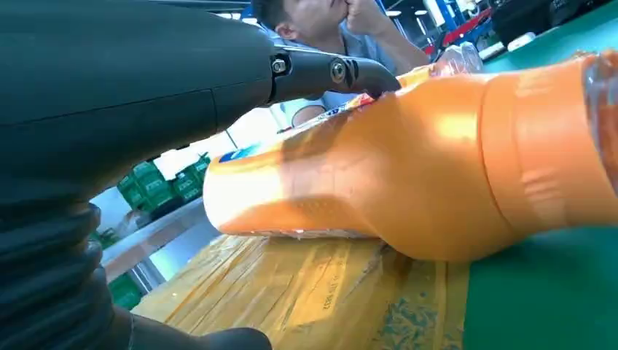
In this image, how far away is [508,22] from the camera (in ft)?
2.319

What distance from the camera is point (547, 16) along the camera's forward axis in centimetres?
60.1
